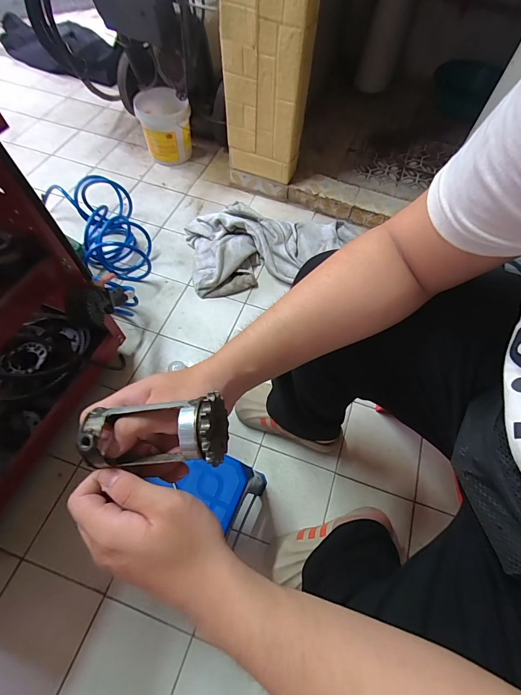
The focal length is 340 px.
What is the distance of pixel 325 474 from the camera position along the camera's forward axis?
847mm

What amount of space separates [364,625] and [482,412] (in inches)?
8.98

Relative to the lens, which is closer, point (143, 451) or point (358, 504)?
point (143, 451)

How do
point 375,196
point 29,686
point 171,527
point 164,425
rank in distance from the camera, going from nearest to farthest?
point 171,527
point 164,425
point 29,686
point 375,196

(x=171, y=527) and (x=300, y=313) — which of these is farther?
(x=300, y=313)

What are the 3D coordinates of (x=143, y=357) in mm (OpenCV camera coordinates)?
(-338, 28, 986)

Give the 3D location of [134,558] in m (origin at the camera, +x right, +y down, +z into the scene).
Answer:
(-0.090, 0.150, 0.246)

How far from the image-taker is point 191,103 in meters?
1.322

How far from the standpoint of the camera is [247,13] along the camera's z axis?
34.85 inches

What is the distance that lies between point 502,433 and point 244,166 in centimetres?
127.4

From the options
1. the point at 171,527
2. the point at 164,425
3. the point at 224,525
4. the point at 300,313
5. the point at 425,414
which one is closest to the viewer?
the point at 171,527

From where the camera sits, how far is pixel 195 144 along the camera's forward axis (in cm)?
148.3

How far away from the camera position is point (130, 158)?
56.01 inches

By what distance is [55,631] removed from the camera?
714 mm

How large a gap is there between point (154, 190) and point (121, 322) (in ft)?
2.081

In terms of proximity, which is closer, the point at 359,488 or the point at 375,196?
the point at 359,488

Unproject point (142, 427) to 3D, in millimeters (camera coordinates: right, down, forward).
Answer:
(-96, 65, 278)

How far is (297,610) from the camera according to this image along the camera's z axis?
9.60 inches

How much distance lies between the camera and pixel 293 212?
1.313 meters

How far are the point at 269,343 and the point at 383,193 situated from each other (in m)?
1.236

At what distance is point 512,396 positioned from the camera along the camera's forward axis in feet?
0.822

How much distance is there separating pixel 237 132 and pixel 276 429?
3.354ft

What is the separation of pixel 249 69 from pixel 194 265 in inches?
23.64
